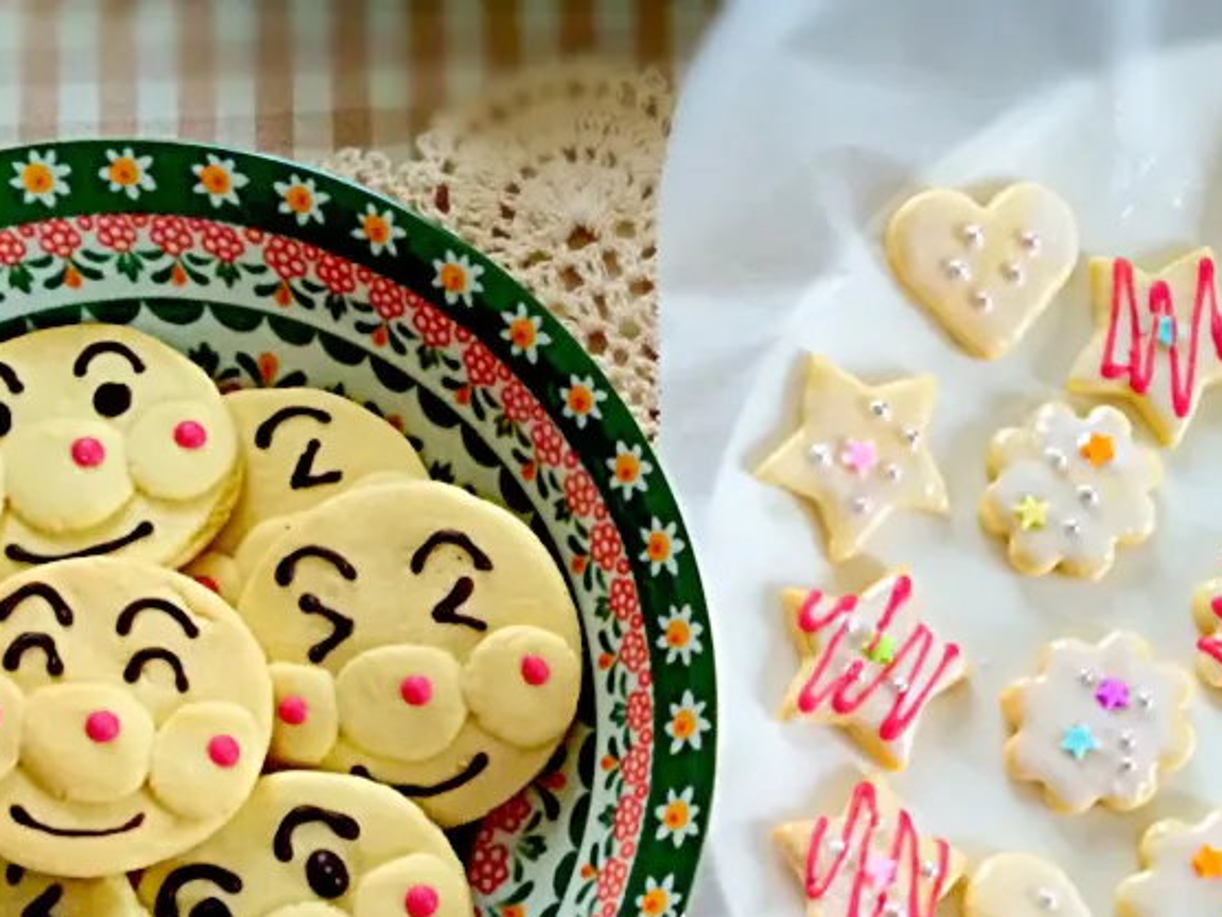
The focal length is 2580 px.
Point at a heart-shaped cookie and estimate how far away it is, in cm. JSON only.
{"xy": [983, 259], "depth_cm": 50.5}
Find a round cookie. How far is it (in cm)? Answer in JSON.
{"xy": [95, 718], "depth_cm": 43.6}
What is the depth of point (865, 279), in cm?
51.0
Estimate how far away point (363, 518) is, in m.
0.45
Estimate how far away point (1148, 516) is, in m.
0.51
